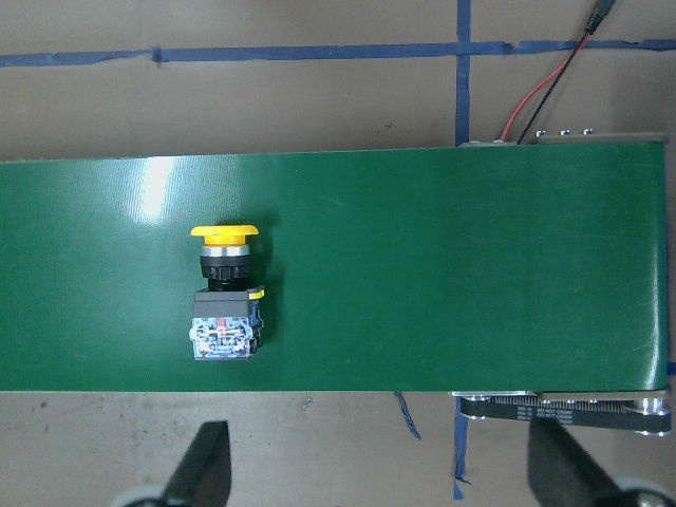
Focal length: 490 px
Seen from the camera, the surface at (x=58, y=152) lies further off than the surface at (x=417, y=320) by about 8.4 cm.
Seen from the camera, the surface at (x=312, y=480) lies further off than the surface at (x=432, y=167) by about 8.2 cm.
The camera sees the surface at (x=507, y=55) at a depth of 36.6 cm.
In camera coordinates, the surface at (x=134, y=138) has a depth of 38.3 cm.
The straight-line distance between the surface at (x=58, y=152) and the surface at (x=206, y=23) is 15.4 cm.
